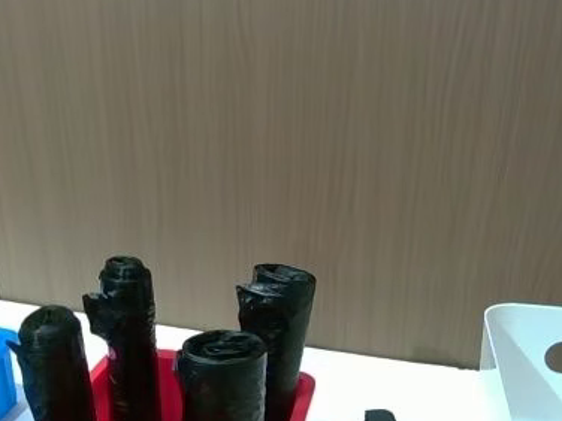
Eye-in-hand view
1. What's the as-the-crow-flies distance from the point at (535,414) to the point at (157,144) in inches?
~17.4 inches
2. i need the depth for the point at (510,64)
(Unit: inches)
~20.8 inches
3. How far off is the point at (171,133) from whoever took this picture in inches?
~24.2 inches
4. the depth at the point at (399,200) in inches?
~22.9 inches
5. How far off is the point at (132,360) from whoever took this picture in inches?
~17.5 inches
